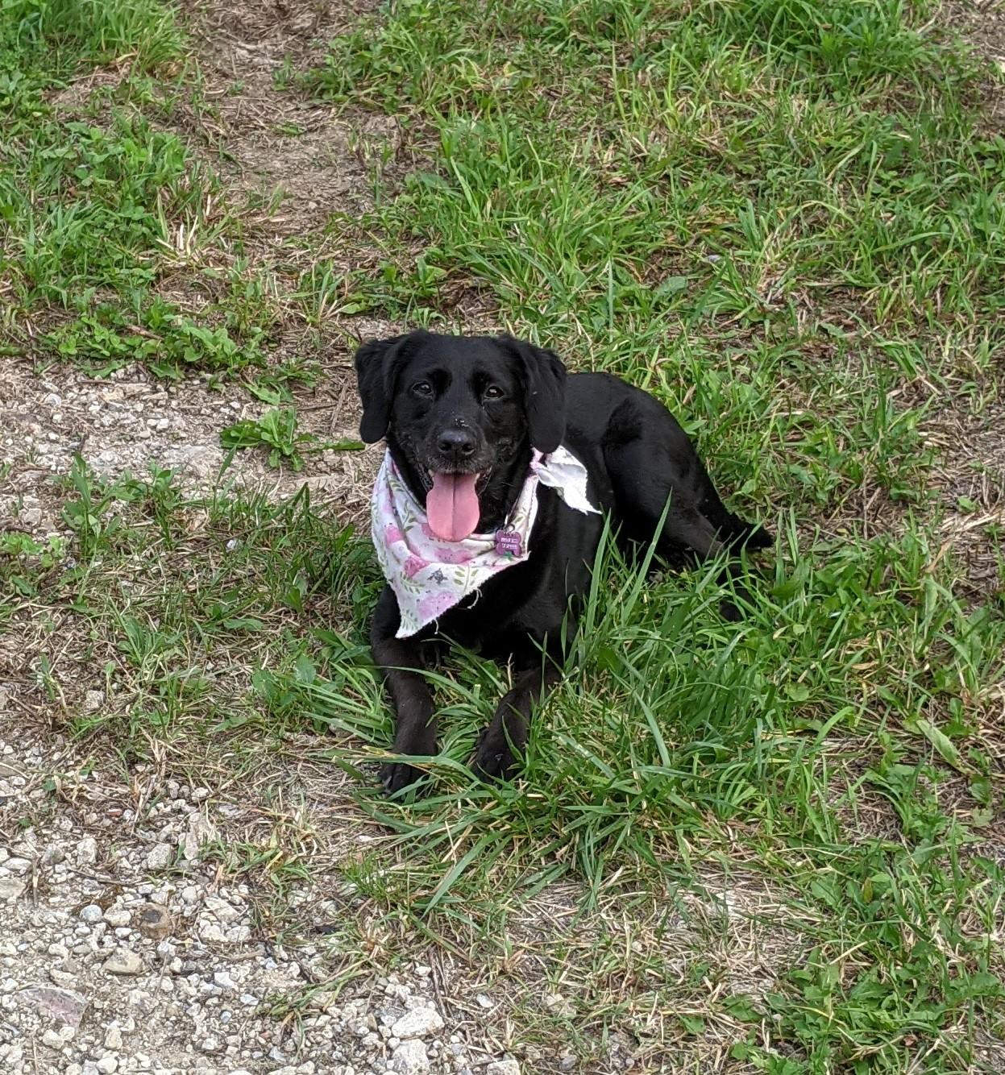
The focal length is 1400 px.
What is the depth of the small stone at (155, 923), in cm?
311.1
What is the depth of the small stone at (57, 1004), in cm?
291.0
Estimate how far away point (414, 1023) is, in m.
2.94
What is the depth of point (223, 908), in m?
3.17
